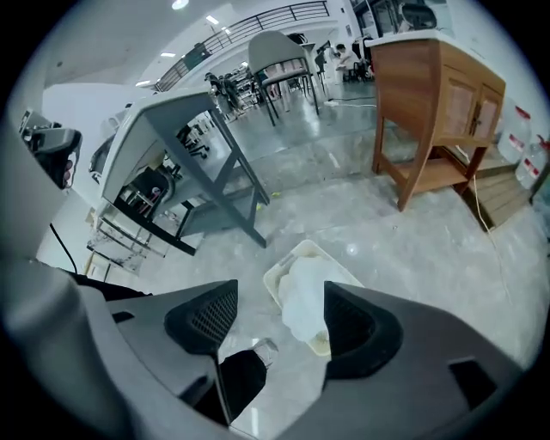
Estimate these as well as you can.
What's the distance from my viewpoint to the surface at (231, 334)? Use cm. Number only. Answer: 51.1
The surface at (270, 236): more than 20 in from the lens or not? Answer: Yes.
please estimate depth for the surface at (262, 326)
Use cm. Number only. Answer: 50.0
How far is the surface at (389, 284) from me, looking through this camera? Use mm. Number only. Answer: 412
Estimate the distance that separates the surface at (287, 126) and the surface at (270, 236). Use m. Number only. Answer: 0.942
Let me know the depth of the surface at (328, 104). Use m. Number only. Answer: 1.077
